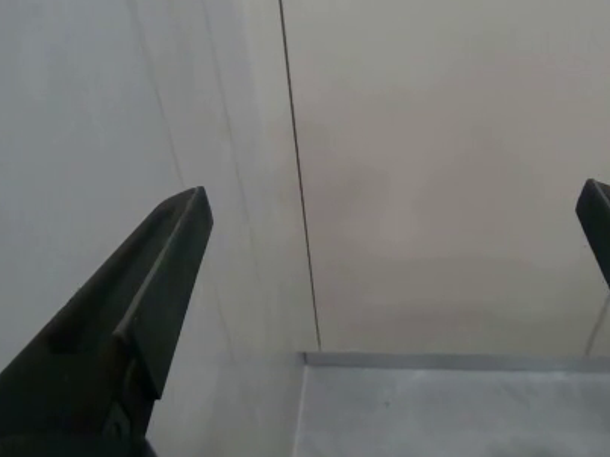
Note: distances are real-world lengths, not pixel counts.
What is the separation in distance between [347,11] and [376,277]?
330 mm

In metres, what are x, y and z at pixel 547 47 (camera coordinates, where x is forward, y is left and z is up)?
(0.408, -0.213, 0.160)

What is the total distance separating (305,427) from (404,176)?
43.3 centimetres

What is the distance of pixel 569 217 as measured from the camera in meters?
0.522

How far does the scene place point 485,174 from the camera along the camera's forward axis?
503 millimetres

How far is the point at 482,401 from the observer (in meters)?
0.737

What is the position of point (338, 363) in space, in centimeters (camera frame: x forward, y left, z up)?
(79.9, -5.6, -21.9)

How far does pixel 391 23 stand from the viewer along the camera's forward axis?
420 millimetres

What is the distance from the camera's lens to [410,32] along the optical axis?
42.2 centimetres

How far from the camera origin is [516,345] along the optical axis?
2.206 feet

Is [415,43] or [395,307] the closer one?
[415,43]

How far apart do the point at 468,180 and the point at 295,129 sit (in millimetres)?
190

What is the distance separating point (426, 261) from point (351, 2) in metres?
0.315

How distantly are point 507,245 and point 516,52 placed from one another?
0.235m

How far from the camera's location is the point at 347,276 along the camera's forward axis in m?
0.635

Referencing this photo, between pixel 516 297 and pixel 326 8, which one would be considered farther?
pixel 516 297

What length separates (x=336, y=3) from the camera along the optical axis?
418mm

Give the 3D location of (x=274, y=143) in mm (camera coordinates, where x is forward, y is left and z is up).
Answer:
(519, 30, 90)

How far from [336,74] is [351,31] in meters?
0.043

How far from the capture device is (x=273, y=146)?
521 mm

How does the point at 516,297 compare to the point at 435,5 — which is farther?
the point at 516,297
